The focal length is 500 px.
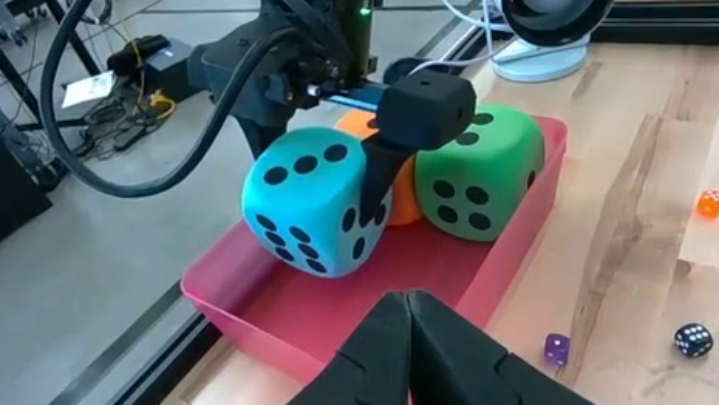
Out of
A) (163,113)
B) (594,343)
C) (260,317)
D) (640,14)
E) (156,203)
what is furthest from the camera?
(163,113)

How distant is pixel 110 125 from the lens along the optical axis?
3.001m

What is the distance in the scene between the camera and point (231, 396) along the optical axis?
336 mm

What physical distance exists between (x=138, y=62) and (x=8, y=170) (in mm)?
1199

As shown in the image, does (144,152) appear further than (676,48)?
Yes

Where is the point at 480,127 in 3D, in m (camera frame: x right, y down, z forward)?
(0.088, -0.055, 0.368)

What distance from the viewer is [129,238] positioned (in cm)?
208.7

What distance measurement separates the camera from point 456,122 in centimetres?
28.8

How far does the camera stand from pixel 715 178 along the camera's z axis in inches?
15.09

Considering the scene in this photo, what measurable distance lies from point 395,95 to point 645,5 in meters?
0.480

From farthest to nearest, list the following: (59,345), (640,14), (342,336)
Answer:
(59,345), (640,14), (342,336)

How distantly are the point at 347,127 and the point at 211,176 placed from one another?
2.021 meters

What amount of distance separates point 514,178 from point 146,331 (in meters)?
1.580

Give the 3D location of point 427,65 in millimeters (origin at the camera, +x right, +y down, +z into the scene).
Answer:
(77, -155, 573)

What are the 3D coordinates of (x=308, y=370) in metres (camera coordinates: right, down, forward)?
(-0.030, 0.099, 0.292)

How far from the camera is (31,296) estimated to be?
1.941m

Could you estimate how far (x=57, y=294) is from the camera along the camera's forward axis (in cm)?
190.9

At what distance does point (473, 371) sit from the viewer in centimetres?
6.8

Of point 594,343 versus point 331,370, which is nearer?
point 331,370

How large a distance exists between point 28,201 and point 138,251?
0.808m

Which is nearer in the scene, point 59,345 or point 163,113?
point 59,345

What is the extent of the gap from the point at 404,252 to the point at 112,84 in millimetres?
3335

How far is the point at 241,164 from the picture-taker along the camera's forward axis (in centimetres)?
232.5
